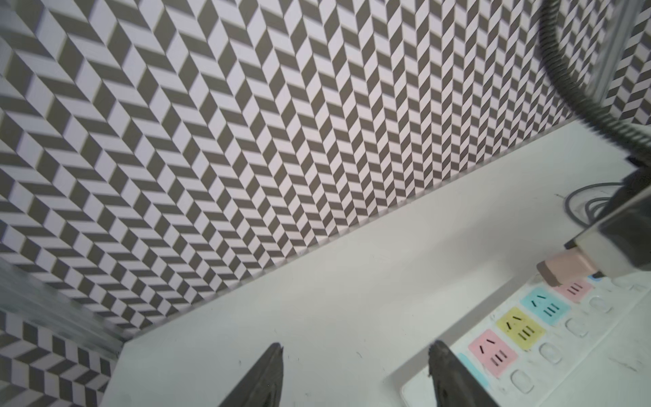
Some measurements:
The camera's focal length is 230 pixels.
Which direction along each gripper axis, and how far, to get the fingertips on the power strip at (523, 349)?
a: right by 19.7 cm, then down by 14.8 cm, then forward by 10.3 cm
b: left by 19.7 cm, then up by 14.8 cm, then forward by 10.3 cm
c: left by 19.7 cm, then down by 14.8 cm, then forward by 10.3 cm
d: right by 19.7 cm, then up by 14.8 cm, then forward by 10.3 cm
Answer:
a
